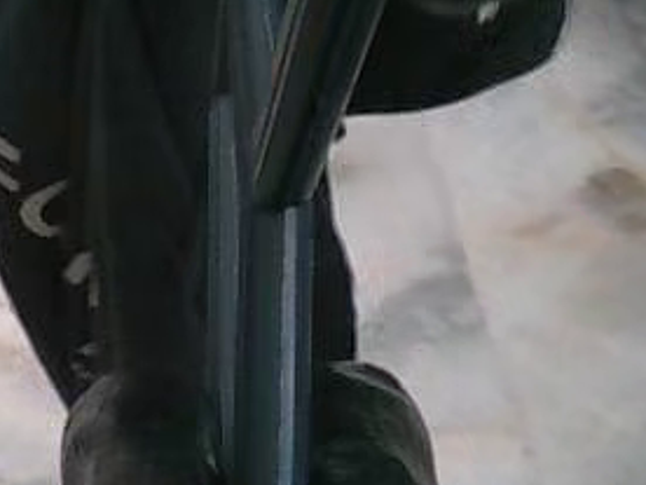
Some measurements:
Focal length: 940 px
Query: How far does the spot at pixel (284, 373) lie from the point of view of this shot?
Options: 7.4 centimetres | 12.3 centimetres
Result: 7.4 centimetres
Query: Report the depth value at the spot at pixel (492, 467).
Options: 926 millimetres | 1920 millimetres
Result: 926 millimetres
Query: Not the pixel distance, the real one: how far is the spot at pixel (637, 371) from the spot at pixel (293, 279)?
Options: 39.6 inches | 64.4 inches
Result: 39.6 inches
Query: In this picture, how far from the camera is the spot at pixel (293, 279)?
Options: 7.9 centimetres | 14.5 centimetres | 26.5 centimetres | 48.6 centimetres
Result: 7.9 centimetres
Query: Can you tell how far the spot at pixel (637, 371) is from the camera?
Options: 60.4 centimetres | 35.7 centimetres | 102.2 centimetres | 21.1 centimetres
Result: 102.2 centimetres
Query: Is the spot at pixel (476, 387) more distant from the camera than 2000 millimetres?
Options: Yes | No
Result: No
